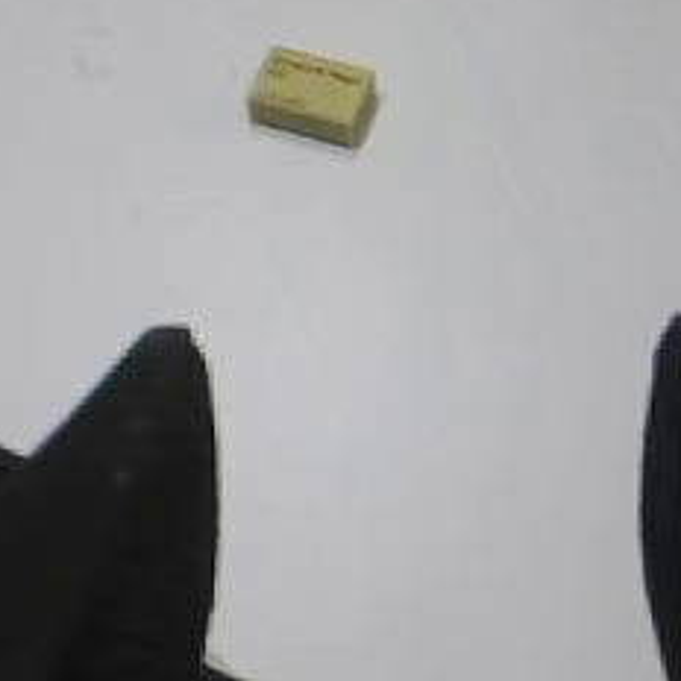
**Question:** width of the eraser at (306, 95)? No need to be exact.
**Answer:** 2 cm

**Question:** What length does the eraser at (306, 95) have? No need to be exact.
**Answer:** 3 cm

